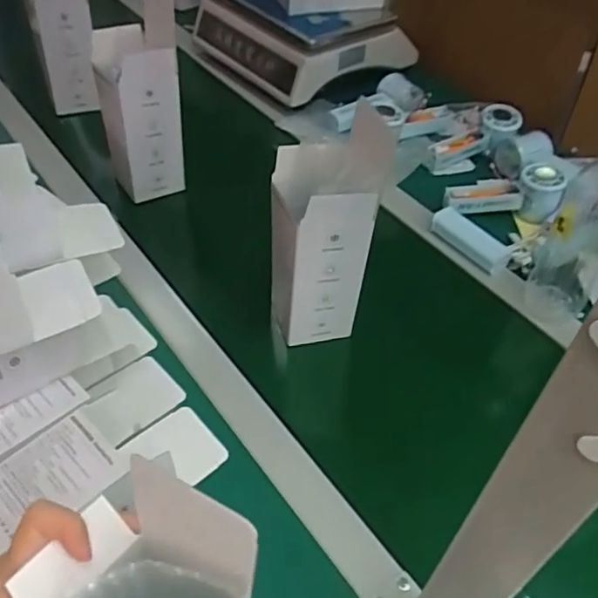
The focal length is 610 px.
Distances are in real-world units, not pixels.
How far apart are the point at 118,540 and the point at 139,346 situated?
1.040ft

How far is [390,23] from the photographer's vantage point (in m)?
1.012

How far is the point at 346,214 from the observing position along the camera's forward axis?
1.738 feet

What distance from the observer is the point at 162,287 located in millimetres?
663

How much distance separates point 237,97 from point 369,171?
2.238 ft

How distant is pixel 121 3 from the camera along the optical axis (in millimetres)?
1217

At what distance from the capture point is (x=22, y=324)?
43.7 cm

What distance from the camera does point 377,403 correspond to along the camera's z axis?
2.788 feet

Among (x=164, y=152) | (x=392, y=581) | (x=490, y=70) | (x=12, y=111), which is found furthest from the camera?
(x=490, y=70)

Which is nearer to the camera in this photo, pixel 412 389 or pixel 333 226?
pixel 333 226

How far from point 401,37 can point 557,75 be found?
0.410 metres

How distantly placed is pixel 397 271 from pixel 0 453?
50.1 centimetres

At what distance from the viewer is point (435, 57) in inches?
45.23

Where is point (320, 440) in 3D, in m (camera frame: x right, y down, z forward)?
(0.031, 0.205, 0.878)

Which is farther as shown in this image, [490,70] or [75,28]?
[490,70]

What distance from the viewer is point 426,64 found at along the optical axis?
115.2 centimetres

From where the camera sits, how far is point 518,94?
1254 millimetres

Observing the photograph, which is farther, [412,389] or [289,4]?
[289,4]

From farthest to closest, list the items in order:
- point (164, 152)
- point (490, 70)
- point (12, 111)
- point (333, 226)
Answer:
1. point (490, 70)
2. point (12, 111)
3. point (164, 152)
4. point (333, 226)

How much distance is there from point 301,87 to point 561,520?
0.868 metres

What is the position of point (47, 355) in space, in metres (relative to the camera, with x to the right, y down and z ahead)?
(-0.201, 0.045, 0.484)

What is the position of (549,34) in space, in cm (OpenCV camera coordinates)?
(48.8, -51.5, 117.9)

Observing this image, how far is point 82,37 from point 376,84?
17.68 inches
